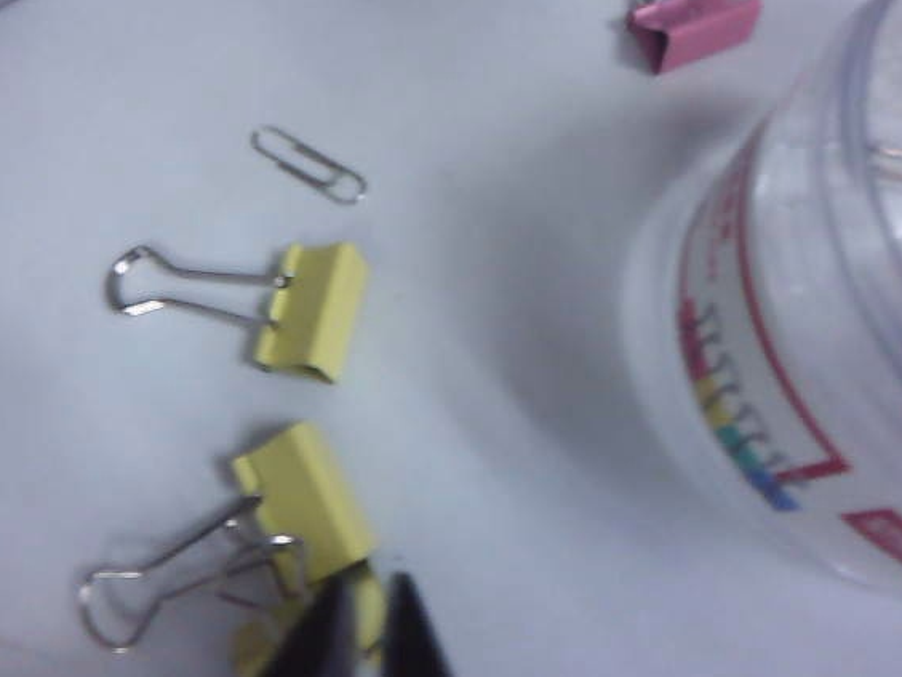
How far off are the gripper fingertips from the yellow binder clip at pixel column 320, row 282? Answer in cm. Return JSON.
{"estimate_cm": 6.3}
